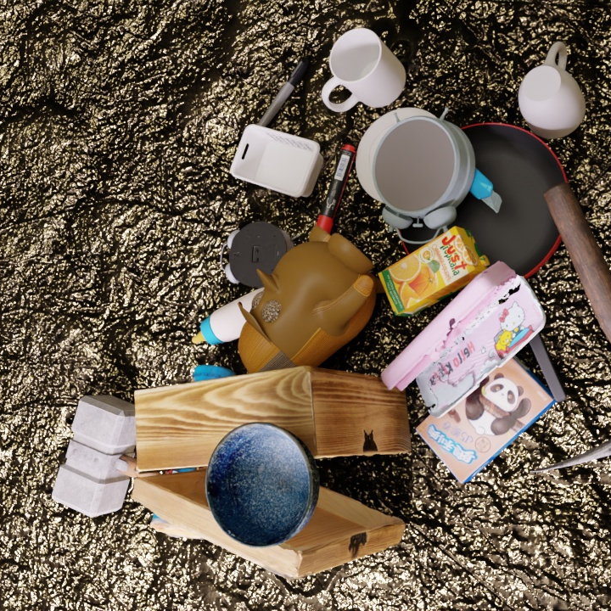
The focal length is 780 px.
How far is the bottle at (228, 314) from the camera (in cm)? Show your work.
Opposite edges: (192, 341), (262, 288)
True size ≈ 12.7 cm
Size in pixels = √((262 - 192)² + (341 - 288)²) = 88 px
Depth = focal length × true size / size in pixels = 780 × 12.7 / 88 = 112.6 cm
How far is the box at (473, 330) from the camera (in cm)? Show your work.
Opposite edges: (389, 389), (511, 268)
True size ≈ 19.7 cm
Size in pixels = √((511 - 389)² + (389 - 268)²) = 172 px
Depth = focal length × true size / size in pixels = 780 × 19.7 / 172 = 89.3 cm
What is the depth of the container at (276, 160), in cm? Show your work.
Opposite edges: (237, 147), (319, 174)
True size ≈ 12.3 cm
Size in pixels = √((319 - 237)² + (174 - 147)²) = 86 px
Depth = focal length × true size / size in pixels = 780 × 12.3 / 86 = 111.6 cm
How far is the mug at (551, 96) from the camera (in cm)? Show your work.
Opposite edges: (554, 42), (554, 138)
True size ≈ 11.4 cm
Size in pixels = 138 - 42 = 96 px
Depth = focal length × true size / size in pixels = 780 × 11.4 / 96 = 92.6 cm
